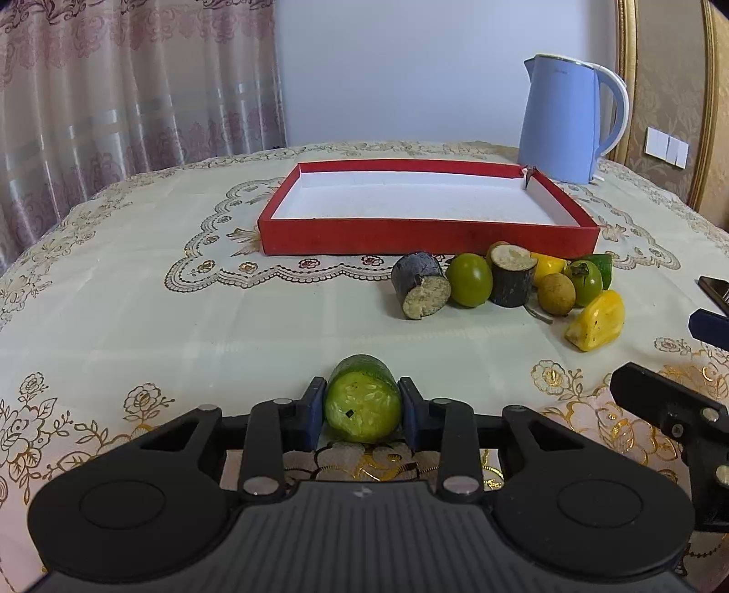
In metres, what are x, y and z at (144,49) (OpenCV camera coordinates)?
(-0.629, -0.731, 0.621)

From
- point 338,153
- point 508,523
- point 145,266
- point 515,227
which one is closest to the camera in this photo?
point 508,523

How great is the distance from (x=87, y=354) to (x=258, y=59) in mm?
1342

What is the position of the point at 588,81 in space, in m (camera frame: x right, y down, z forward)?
(0.383, -0.375, 0.389)

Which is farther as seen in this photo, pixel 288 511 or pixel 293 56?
pixel 293 56

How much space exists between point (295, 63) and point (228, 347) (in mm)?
1335

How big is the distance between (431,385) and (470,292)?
7.5 centimetres

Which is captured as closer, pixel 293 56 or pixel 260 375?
pixel 260 375

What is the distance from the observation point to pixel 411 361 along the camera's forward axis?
0.192 metres

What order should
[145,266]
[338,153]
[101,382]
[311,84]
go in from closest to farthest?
[101,382] < [145,266] < [338,153] < [311,84]

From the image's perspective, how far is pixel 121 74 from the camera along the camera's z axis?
23.53 inches

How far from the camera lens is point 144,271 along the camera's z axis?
28.2cm

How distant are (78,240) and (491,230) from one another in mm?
529

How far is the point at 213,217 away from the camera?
37.3 cm

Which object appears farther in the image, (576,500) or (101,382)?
(101,382)

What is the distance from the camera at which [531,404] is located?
161mm

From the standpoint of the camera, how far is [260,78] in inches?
43.61

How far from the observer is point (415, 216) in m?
0.343

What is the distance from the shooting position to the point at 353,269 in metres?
0.273

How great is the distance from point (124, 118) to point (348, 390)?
1.006m

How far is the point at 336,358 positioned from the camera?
0.641 feet

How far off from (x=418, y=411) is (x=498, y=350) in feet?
0.366

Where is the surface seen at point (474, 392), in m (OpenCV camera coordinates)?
(0.060, 0.048, 0.172)
